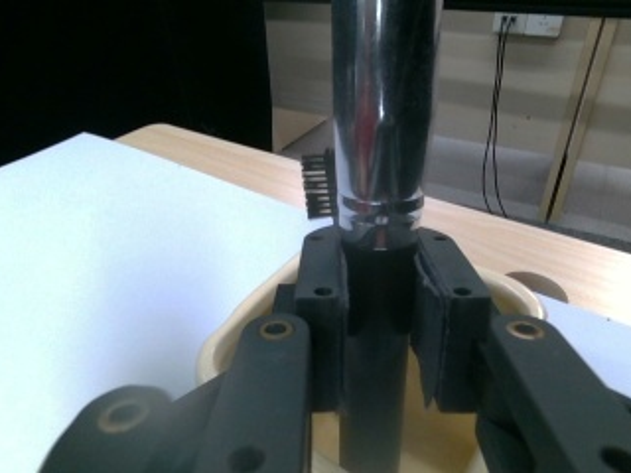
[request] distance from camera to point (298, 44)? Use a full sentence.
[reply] Along the camera's viewing axis, point (298, 44) is 156.4 centimetres out.
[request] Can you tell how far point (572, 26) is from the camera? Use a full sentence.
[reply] Point (572, 26) is at a depth of 106.3 centimetres.
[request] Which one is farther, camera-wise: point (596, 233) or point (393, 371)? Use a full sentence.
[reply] Of the two, point (596, 233) and point (393, 371), the farther is point (596, 233).
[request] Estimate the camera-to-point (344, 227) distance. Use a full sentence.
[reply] Looking through the camera, point (344, 227) is about 9.3 centimetres away.
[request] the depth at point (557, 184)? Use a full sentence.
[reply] Looking through the camera, point (557, 184) is about 131.4 centimetres away.
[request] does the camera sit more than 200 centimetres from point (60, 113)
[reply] nope
